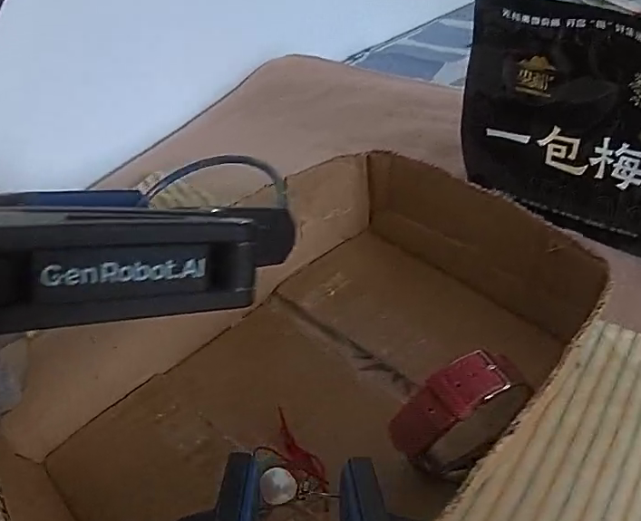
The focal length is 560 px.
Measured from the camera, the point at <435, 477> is 220 millimetres away.
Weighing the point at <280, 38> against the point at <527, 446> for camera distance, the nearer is the point at <527, 446>.
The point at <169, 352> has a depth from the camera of 283 millimetres.
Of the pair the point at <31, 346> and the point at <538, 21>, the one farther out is the point at <538, 21>.
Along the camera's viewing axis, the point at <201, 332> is 294 millimetres out.
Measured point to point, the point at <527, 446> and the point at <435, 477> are 50 millimetres apart.
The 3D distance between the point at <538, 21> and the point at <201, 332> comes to 289 millimetres.
